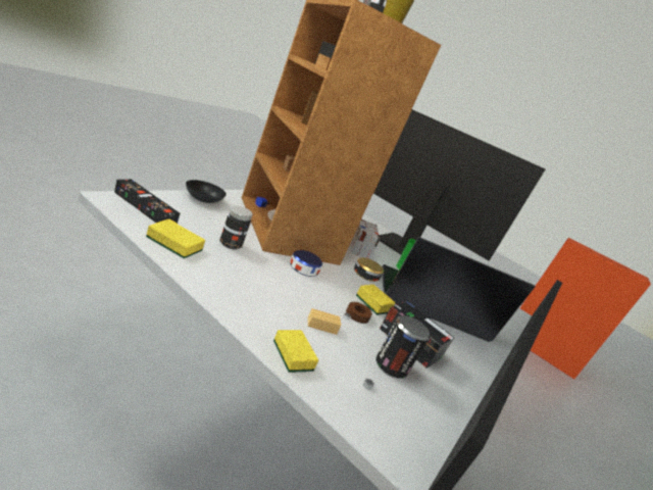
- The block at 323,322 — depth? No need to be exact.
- Around 35 inches.
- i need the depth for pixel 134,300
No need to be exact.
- Pixel 134,300 sits about 72 inches away.
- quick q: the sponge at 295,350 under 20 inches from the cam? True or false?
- false
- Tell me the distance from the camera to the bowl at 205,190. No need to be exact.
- Roughly 52 inches.
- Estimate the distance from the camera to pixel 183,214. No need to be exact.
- That's 45 inches.
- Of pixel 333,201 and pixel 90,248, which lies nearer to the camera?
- Pixel 333,201 is in front.
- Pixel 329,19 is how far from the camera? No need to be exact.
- Approximately 48 inches.
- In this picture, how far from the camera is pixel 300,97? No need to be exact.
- I'd say 51 inches.
